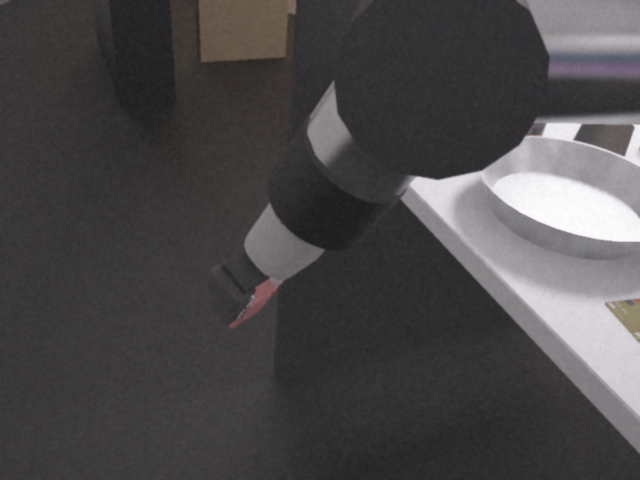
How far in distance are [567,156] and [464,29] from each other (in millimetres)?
652

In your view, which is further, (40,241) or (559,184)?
(40,241)

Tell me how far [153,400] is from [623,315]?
3.702ft

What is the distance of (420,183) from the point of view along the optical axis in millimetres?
762

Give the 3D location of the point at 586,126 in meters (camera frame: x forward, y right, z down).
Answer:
(0.938, 0.429, -0.183)

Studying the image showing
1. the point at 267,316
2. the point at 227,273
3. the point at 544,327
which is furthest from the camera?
the point at 267,316

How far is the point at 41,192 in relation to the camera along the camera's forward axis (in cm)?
206.5

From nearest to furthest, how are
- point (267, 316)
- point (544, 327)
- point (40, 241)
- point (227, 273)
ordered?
point (227, 273), point (544, 327), point (267, 316), point (40, 241)

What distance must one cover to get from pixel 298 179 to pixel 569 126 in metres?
0.783

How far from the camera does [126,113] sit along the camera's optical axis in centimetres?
261.9

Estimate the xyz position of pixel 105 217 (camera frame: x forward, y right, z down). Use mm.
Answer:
(1981, -729, -76)

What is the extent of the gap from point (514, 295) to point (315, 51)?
59.3cm

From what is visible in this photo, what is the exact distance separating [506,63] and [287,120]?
2.542 meters

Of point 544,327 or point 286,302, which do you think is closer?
point 544,327

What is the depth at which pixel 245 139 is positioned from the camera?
252.1 centimetres

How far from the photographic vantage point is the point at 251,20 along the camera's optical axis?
3164 mm

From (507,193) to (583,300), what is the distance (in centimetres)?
19.8

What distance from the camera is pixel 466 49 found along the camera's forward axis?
22.3 centimetres

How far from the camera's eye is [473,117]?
0.780ft

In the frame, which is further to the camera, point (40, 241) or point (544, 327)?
point (40, 241)

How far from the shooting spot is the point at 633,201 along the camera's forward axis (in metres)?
0.750

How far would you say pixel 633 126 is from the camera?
955mm

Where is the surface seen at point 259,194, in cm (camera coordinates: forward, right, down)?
(218.1, -22.7, -17.0)
